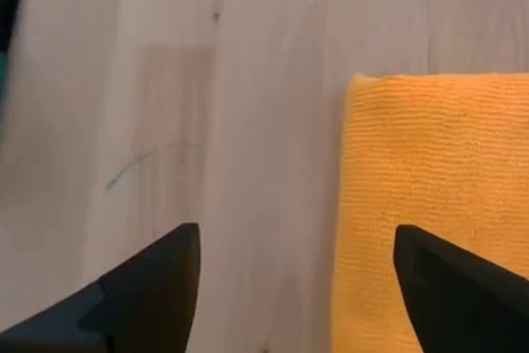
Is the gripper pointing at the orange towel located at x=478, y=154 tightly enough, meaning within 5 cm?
No.

